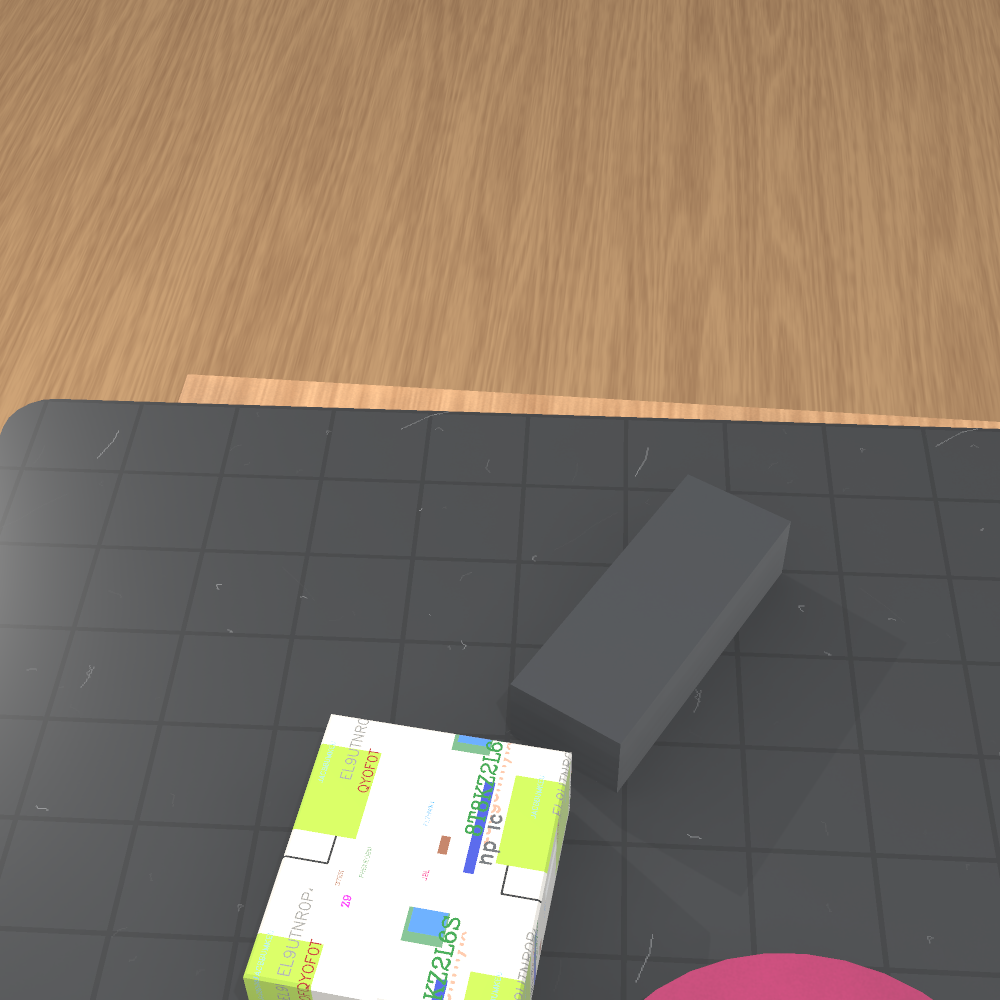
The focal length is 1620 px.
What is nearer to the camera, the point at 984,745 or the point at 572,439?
the point at 984,745

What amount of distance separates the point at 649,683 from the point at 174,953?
152 millimetres

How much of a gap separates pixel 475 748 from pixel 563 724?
0.101ft

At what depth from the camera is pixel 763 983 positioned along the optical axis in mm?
382

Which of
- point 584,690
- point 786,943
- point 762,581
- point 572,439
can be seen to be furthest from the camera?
point 572,439

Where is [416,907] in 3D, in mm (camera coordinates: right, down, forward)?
(-21, 105, 417)

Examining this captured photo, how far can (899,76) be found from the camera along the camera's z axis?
204.6cm

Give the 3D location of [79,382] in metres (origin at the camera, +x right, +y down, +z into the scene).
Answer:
(-0.432, -0.121, 1.665)

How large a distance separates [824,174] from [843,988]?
5.343 feet

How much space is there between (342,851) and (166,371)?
1.302m

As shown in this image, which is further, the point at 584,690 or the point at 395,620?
the point at 395,620

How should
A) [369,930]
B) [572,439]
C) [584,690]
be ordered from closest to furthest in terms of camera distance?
[369,930] < [584,690] < [572,439]

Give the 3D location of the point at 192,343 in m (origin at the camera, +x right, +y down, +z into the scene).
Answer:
(-0.323, -0.165, 1.705)

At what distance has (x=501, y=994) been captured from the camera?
1.315 feet

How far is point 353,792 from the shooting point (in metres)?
0.442

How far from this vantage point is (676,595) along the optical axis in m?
0.495

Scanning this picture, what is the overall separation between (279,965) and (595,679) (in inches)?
4.89

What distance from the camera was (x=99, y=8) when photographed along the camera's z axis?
2.180m

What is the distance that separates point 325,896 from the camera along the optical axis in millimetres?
420

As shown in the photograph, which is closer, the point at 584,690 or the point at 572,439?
the point at 584,690

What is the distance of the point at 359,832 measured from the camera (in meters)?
0.433

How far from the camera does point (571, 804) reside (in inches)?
18.60

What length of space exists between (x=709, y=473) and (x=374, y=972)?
22.9cm
